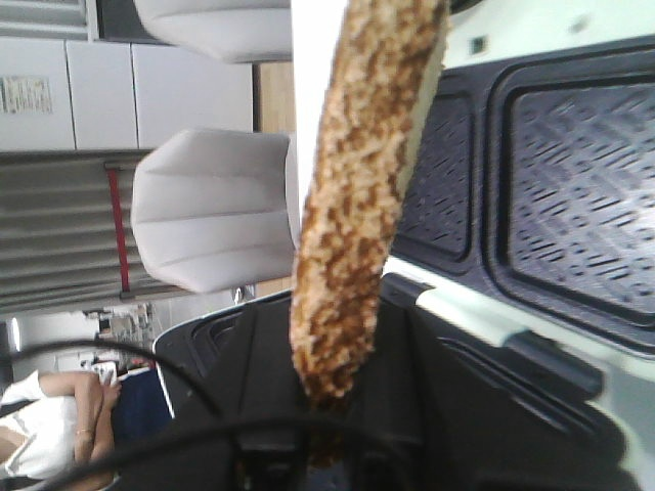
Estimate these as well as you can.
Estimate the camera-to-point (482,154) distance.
roughly 0.30 m
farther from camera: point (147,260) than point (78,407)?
no
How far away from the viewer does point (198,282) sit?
roughly 1.42 m
